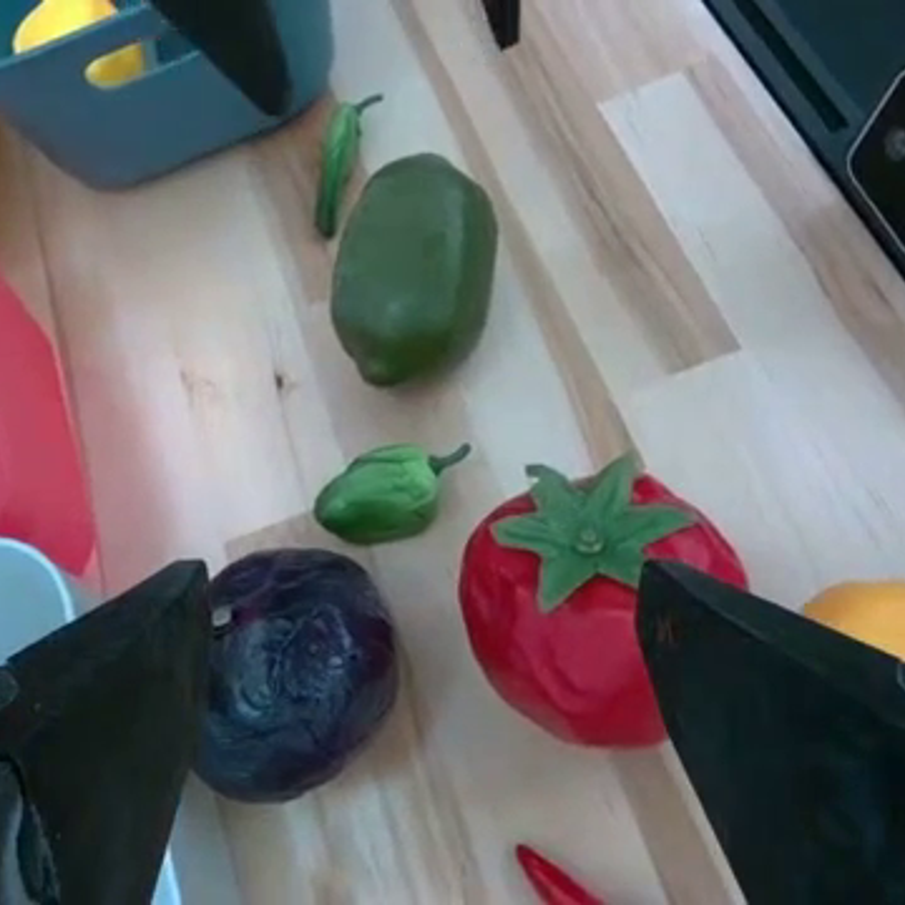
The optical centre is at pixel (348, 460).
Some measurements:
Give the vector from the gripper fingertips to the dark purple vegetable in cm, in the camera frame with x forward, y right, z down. (8.3, -2.3, 2.9)
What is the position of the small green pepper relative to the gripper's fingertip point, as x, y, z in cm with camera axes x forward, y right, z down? (13.3, 0.2, -1.0)
